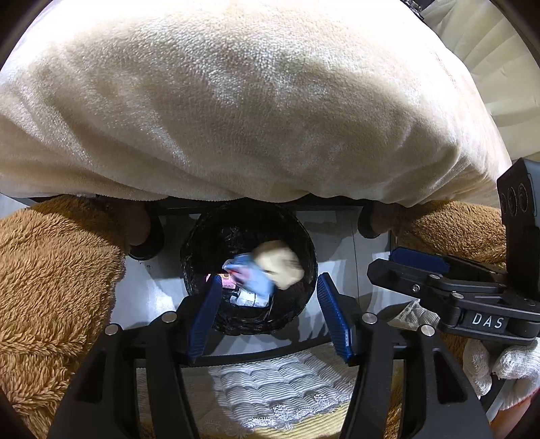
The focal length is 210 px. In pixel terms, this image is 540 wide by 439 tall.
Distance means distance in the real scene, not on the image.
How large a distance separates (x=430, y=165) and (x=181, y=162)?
20.6cm

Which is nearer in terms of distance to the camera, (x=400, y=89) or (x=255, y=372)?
(x=400, y=89)

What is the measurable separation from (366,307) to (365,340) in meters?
0.622

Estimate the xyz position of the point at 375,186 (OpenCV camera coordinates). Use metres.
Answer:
(0.111, -0.042, 0.201)

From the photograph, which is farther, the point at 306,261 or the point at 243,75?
the point at 306,261

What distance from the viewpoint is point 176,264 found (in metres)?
0.449

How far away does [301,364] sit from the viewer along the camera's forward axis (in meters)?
0.326

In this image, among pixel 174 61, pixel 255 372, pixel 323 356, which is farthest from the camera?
pixel 323 356

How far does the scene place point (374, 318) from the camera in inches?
2.91

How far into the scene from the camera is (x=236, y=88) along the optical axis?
70 millimetres

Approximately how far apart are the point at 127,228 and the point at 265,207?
0.262 metres

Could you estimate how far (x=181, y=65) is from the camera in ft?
0.177

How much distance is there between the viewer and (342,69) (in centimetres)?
6.9

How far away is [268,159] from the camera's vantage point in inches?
4.80

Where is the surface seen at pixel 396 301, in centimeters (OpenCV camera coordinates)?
(45.5, 27.4, 62.3)

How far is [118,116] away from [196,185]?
8.2 cm

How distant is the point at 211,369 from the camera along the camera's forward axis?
0.981 ft

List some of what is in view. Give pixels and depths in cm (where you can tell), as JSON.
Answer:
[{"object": "bin", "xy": [199, 243]}, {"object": "small pink label", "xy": [225, 278]}, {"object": "cream crumpled wad", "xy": [279, 267]}, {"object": "pale grey floor", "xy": [151, 297], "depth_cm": 41.8}, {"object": "white ribbed cushion", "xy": [270, 395], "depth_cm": 23.3}, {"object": "cream blanket", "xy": [236, 101], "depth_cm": 7.5}]
